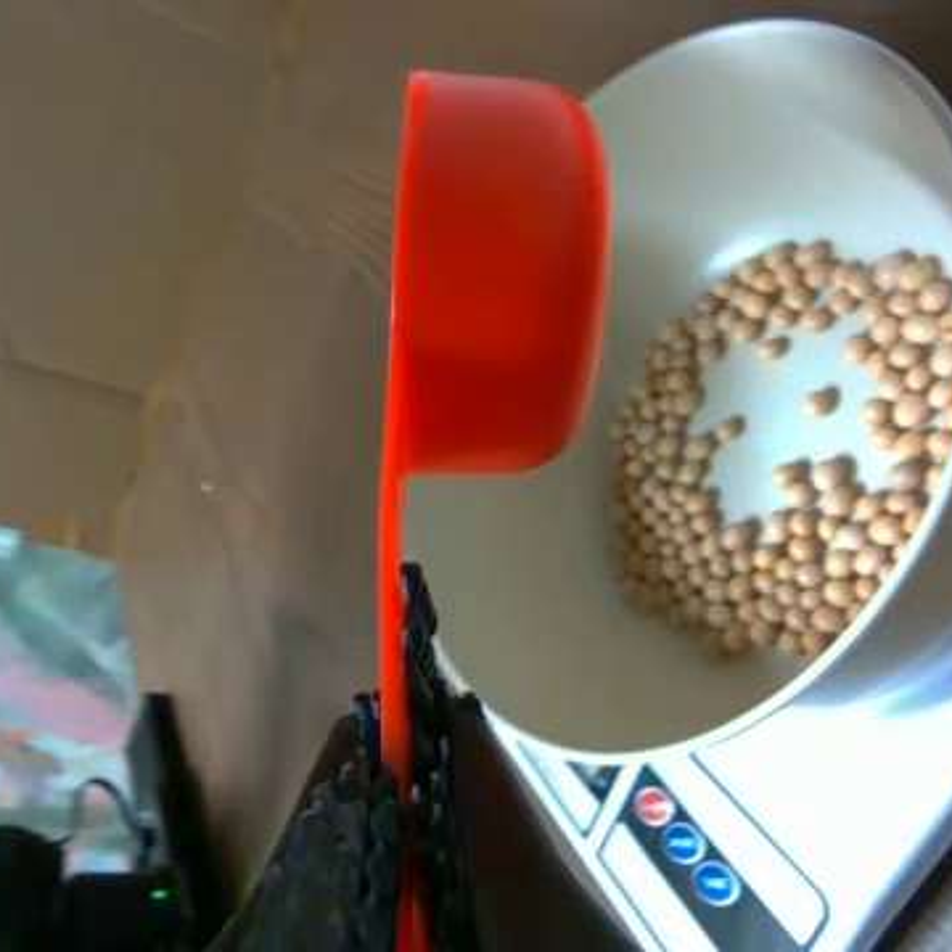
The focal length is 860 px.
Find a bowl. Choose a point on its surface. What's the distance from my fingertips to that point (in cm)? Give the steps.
Where the fingertips would meet: at (381, 786), depth: about 9.5 cm
Bowl: at (781, 133), depth: about 20.5 cm
Forward = object depth - fingertip depth = 20.5 - 9.5 = 11.0 cm
Right of the fingertips: about 9.6 cm
Down from the fingertips: about -11.6 cm
Straight-line distance = sqrt(forward^2 + right^2 + down^2) = sqrt(11.0^2 + 9.6^2 + (-11.6)^2) = 18.6 cm
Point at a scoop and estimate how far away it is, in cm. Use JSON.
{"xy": [501, 247], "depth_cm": 10.7}
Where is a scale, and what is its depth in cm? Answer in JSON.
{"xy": [765, 842], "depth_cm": 22.5}
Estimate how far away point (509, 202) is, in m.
0.11
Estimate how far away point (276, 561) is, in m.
0.59
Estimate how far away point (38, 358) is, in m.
0.92
